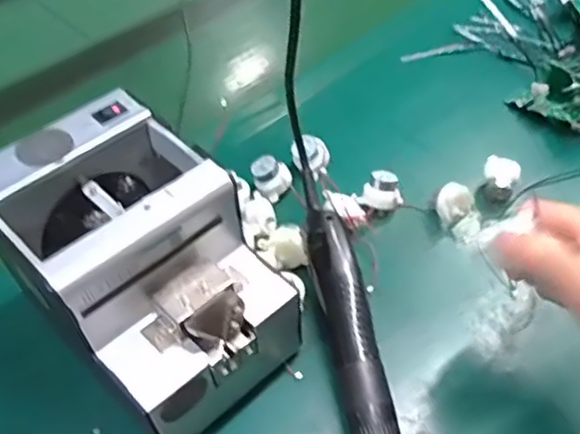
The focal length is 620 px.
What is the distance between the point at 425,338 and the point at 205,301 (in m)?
0.199

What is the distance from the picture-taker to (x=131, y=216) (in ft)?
1.195

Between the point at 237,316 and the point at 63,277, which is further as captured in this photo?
the point at 237,316

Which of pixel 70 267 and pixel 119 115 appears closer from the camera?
pixel 70 267

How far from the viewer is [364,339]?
429 mm

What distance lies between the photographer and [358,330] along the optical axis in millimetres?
433

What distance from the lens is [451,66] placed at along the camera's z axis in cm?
83.1

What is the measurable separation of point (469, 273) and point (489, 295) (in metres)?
0.026

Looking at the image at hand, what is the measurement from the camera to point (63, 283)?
13.33 inches

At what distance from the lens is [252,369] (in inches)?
17.45

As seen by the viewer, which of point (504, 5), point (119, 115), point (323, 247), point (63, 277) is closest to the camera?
point (63, 277)

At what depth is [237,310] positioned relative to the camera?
38.8cm

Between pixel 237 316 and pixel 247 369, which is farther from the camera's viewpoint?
pixel 247 369

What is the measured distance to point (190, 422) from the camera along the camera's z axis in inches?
16.46

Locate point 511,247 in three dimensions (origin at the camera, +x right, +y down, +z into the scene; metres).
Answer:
(0.131, 0.018, 0.358)

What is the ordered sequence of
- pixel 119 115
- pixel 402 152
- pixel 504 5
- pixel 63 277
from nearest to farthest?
1. pixel 63 277
2. pixel 119 115
3. pixel 504 5
4. pixel 402 152

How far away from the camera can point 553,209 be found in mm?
379

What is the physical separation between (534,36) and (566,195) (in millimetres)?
230

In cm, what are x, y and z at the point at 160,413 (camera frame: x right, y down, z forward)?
(-7.8, 11.9, 36.4)

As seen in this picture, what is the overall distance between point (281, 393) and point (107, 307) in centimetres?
14.8

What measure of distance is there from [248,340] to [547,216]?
0.204m

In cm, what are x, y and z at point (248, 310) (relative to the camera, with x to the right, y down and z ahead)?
(-2.7, 6.2, 39.8)

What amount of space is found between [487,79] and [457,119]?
6.4 cm
